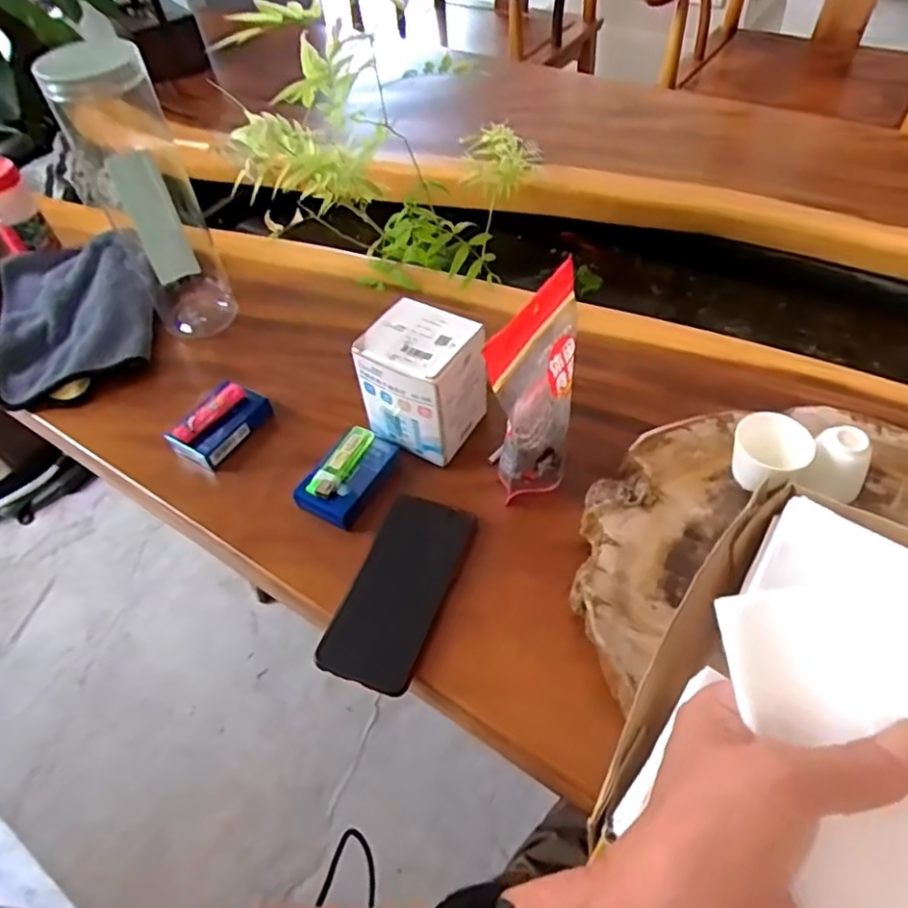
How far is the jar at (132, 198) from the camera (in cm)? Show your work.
Opposite edges: (74, 42), (214, 336)
True size across the line of sight ≈ 34.4 cm
Size in pixels = √((214 − 74)² + (336 − 42)²) = 326 px
Focal length ≈ 650 px
Distance from the camera = focal length × true size / size in pixels = 650 × 34.4 / 326 = 68.6 cm
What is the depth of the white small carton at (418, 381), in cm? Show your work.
Opposite edges: (419, 301), (419, 458)
True size across the line of sight ≈ 14.4 cm
Size in pixels = 458 − 301 = 157 px
Distance from the camera = focal length × true size / size in pixels = 650 × 14.4 / 157 = 59.6 cm
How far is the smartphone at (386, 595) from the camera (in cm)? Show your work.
Opposite edges: (436, 502), (355, 682)
True size across the line of sight ≈ 15.8 cm
Size in pixels = √((436 − 355)² + (682 − 502)²) = 197 px
Distance from the camera = focal length × true size / size in pixels = 650 × 15.8 / 197 = 52.1 cm
